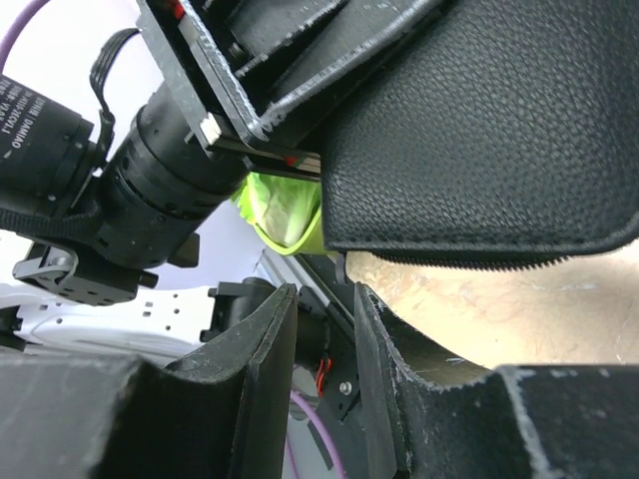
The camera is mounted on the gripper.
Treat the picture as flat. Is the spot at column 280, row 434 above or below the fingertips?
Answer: Below
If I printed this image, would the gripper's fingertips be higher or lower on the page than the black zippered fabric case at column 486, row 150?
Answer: Lower
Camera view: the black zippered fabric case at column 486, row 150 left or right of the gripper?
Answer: Right
